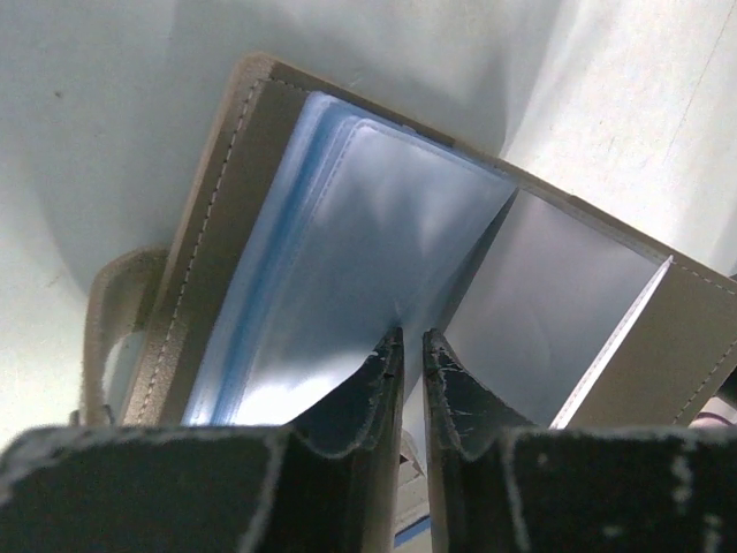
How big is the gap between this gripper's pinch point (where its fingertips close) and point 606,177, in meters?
0.095

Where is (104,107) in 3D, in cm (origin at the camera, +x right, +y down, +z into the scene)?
(-4.4, -2.8, 8.7)

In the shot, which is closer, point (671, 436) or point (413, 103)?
point (671, 436)

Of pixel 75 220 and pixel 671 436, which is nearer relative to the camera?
pixel 671 436

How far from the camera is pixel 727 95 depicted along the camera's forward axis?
0.610 feet

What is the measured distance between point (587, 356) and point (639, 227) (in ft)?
0.341

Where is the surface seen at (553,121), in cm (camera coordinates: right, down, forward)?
(5.5, -4.6, 14.3)

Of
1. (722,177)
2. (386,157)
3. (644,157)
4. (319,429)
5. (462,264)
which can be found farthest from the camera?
(722,177)

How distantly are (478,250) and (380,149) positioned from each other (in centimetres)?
5.1

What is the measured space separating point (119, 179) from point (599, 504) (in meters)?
0.093

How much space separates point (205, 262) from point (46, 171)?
0.031 metres

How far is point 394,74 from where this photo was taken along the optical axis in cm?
11.0

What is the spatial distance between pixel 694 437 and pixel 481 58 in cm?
10.8

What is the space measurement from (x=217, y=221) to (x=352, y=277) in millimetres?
37

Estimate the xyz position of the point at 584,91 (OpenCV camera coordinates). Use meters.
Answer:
(0.065, -0.056, 0.143)

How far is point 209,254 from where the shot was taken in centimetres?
10.5

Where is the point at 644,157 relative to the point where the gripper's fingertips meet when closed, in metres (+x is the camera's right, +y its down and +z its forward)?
(0.092, -0.065, 0.030)

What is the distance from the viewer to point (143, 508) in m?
0.032

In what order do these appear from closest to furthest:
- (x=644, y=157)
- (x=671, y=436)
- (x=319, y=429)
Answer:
(x=671, y=436), (x=319, y=429), (x=644, y=157)

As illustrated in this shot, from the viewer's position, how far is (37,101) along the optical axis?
8.2 centimetres

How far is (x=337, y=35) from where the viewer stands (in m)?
0.099

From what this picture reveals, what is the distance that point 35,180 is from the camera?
0.088 metres

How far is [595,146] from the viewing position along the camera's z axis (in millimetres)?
160

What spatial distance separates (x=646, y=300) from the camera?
0.396ft

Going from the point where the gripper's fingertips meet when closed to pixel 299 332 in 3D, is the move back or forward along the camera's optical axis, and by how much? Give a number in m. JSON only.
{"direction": "back", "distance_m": 0.022}

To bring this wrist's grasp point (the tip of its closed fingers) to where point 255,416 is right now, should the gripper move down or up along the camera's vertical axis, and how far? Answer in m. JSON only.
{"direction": "down", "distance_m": 0.018}

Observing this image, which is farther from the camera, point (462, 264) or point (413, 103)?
point (462, 264)
